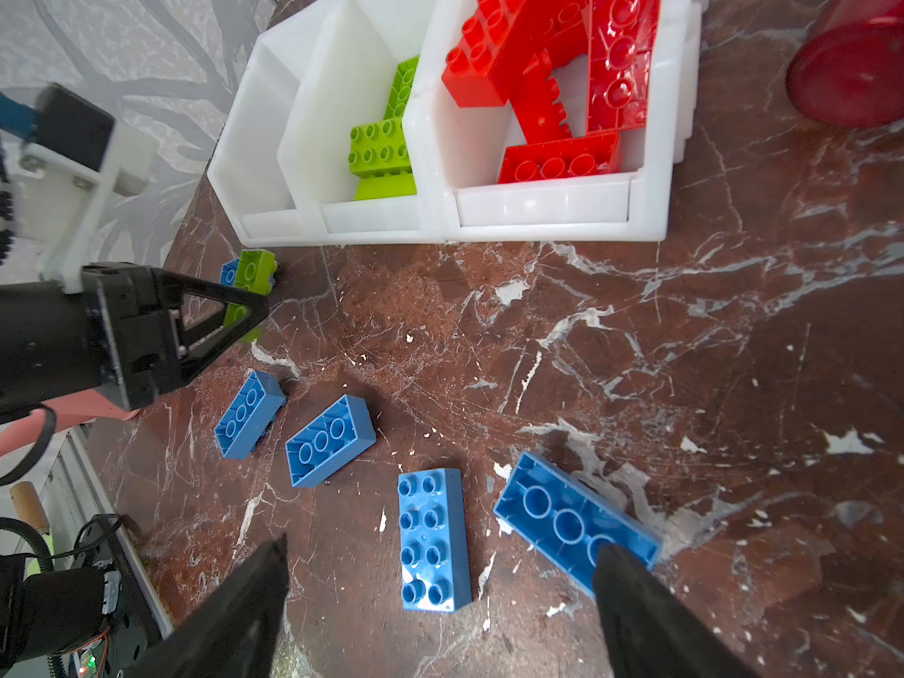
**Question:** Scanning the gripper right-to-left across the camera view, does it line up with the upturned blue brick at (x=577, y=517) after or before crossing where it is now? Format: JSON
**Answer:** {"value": "before"}

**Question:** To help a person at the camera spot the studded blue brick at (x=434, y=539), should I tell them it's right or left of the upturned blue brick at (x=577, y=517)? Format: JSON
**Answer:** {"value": "left"}

